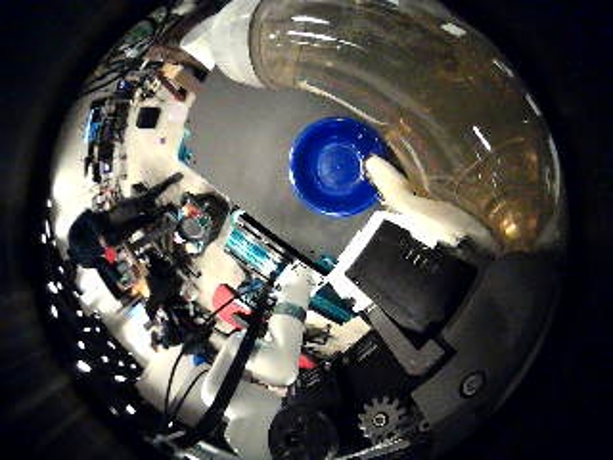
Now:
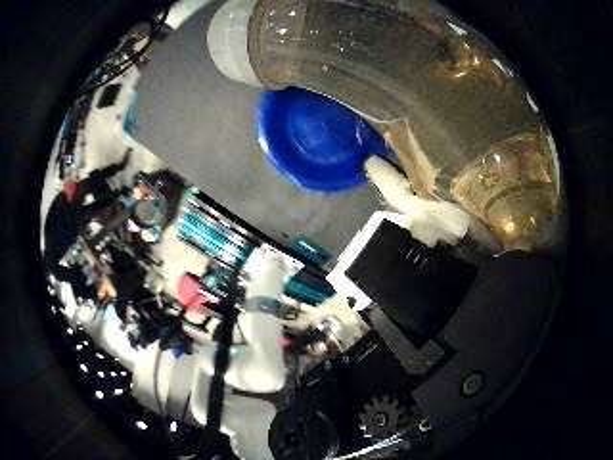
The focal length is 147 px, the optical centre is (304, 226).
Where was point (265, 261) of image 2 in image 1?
[295, 274]
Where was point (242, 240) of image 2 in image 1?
[278, 256]
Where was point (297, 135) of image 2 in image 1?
[322, 166]
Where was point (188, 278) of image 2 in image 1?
[224, 289]
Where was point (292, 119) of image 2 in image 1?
[317, 156]
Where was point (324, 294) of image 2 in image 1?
[350, 313]
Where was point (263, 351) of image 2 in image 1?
[285, 351]
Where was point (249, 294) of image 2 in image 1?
[279, 301]
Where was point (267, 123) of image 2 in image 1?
[298, 157]
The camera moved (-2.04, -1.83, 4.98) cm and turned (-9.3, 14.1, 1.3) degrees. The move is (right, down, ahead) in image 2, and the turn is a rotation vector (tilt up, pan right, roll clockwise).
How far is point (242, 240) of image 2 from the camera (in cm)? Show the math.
Match in image 1: (278, 256)
Lens distortion: small
Without the rotation = (278, 256) rotated by (9.3, -14.1, -1.3) degrees = (240, 234)
Parallax in y = 234 - 240 = -6 px, too small to triangulate
Estimated depth ≈ 38.4 cm
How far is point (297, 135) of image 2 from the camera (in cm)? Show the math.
Match in image 1: (322, 166)
Lens distortion: too large to triangulate
Estimated depth ≈ 18.5 cm
